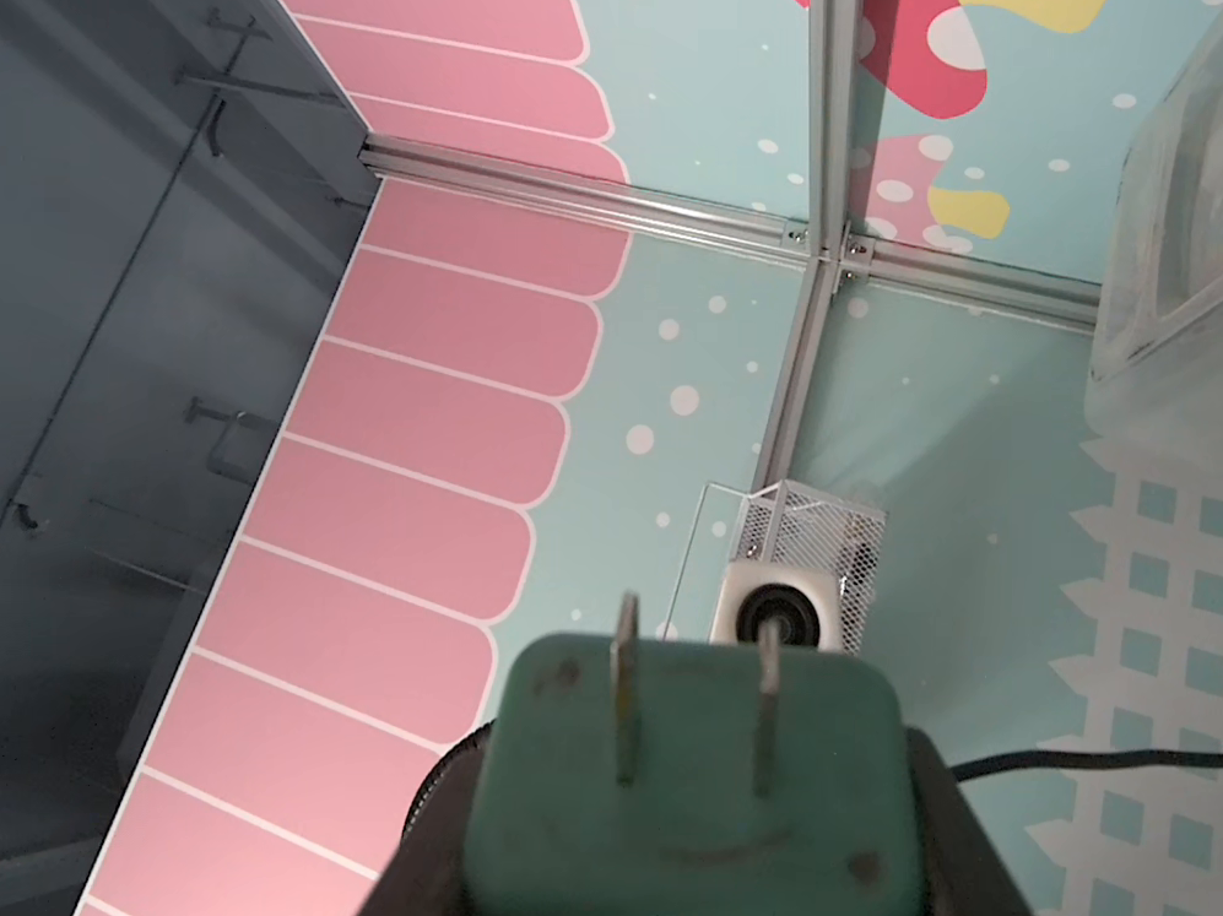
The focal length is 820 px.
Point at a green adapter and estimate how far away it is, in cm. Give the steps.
Location: (693, 818)
Endpoints: (466, 836), (922, 887)
Size in the image = √((922 − 466)² + (887 − 836)²) = 459 px
Real size ≈ 4.0 cm
Distance from the camera = focal length × real size / size in the image = 820 × 4.0 / 459 = 7.1 cm
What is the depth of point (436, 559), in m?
0.81
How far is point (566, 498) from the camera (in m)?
0.81
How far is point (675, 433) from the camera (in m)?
0.81
